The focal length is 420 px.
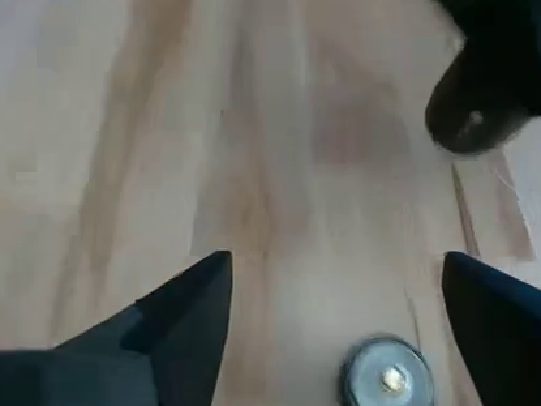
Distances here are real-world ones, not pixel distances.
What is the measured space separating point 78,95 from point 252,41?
82 millimetres

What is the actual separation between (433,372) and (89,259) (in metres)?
0.124

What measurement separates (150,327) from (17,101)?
158 millimetres

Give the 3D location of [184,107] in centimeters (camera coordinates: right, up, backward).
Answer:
(-3.7, 4.1, -18.6)

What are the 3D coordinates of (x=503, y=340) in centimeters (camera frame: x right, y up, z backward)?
(4.0, -2.3, -6.9)

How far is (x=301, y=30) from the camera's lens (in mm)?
210

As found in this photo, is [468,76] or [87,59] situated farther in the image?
[87,59]

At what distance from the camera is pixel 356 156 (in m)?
0.176

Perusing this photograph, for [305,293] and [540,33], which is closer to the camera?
[540,33]

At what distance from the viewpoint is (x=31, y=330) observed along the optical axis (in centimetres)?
14.2

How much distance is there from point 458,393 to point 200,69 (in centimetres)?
16.7

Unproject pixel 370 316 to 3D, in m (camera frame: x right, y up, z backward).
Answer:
(0.035, -0.040, -0.145)

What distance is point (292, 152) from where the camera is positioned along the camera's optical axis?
17.6cm

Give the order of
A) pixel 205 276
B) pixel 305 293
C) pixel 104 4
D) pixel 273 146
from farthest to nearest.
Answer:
pixel 104 4 → pixel 273 146 → pixel 305 293 → pixel 205 276

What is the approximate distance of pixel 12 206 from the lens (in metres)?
0.163

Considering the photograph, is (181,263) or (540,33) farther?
(181,263)

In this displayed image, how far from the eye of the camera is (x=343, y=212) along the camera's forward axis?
6.44 inches

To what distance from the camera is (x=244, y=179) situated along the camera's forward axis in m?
0.170

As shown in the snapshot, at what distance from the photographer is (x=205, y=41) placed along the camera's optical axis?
8.06 inches

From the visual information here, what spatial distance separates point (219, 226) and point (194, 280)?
72 millimetres

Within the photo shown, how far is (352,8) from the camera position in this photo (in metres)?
0.219

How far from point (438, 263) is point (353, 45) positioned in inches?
5.70

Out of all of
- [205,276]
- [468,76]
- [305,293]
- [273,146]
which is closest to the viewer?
[205,276]
